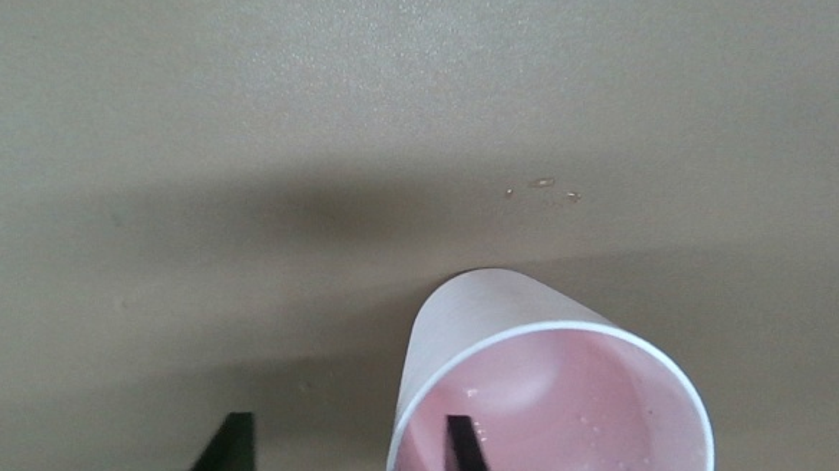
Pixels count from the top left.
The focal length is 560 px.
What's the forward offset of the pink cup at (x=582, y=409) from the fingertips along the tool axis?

Approx. 0.009 meters.

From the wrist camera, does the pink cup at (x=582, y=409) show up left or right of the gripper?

Right, that's it.

